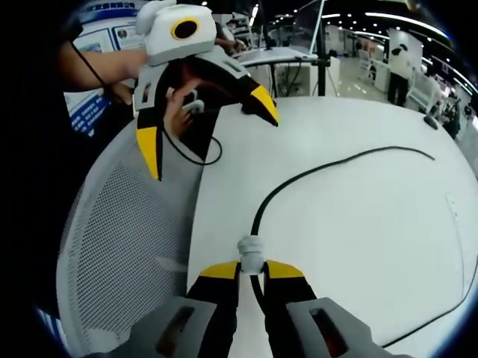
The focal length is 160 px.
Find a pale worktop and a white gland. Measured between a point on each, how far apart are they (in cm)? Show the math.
Pale worktop: at (358, 245), depth: about 16.5 cm
White gland: at (251, 252), depth: about 11.4 cm
Gap in the image plane: about 15.3 cm
Depth gap = 16.5 - 11.4 = 5.1 cm
Total distance = sqrt(gap in the image plane^2 + depth gap^2) = sqrt(15.3^2 + 5.1^2) = 16.1 cm
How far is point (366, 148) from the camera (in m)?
0.266
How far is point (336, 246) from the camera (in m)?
0.174
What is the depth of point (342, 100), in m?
0.415
